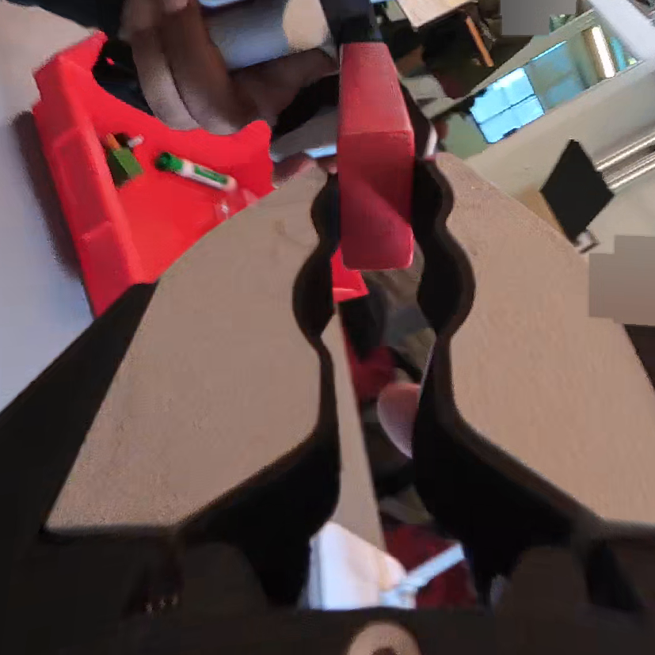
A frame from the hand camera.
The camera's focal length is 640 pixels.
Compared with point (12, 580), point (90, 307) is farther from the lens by 39.4 cm.
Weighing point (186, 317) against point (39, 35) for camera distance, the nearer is point (186, 317).
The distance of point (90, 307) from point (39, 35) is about 25.9 cm.
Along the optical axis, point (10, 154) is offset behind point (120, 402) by 36.9 cm.
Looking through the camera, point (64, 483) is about 7.4 cm away.
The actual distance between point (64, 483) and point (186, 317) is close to 2.6 cm.
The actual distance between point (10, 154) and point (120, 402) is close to 43.8 cm.
